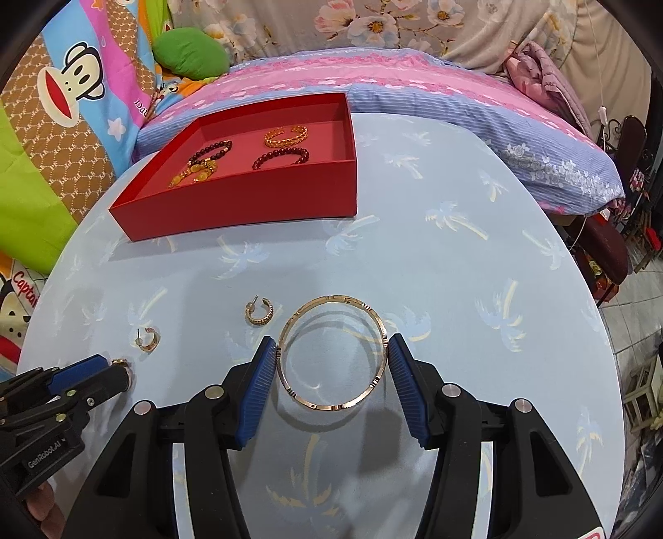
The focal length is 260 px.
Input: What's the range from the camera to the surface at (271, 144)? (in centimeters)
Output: roughly 29.3 centimetres
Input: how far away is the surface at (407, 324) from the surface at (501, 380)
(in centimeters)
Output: roughly 6.9 centimetres
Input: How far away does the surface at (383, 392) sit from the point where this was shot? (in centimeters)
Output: roughly 12.4 centimetres
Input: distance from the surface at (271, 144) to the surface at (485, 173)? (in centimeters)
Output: roughly 26.4 centimetres
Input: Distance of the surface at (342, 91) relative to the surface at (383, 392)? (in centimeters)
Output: roughly 46.3 centimetres
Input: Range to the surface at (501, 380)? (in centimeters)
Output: roughly 11.8 centimetres
